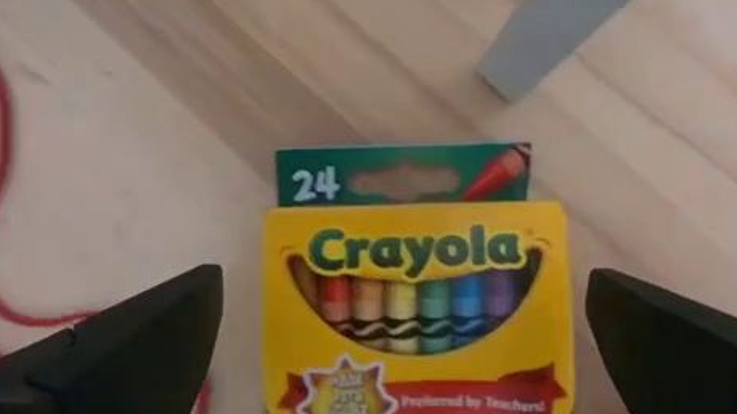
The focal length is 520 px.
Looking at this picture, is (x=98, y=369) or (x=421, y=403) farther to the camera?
(x=421, y=403)

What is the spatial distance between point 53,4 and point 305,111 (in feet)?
0.263

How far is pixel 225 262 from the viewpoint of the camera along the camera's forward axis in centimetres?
14.4

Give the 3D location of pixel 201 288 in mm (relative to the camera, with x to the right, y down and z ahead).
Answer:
(-30, 15, 94)

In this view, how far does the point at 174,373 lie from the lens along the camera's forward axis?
86 millimetres

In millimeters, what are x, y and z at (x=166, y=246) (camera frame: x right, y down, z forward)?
(-56, 11, 144)

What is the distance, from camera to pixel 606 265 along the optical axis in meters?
0.146

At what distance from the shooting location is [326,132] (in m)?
0.147

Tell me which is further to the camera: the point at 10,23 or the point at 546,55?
the point at 10,23

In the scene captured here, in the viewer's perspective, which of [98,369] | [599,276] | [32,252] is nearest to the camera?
[98,369]

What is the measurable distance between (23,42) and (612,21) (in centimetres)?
17.1

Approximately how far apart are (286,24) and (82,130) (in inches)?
2.57

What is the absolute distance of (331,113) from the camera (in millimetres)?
148

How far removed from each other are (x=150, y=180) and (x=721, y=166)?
0.163m

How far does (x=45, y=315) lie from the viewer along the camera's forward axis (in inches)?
5.60

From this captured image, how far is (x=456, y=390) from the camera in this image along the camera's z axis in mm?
115

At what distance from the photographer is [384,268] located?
11.7 centimetres

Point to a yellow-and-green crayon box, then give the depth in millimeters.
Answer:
(410, 326), 116 millimeters
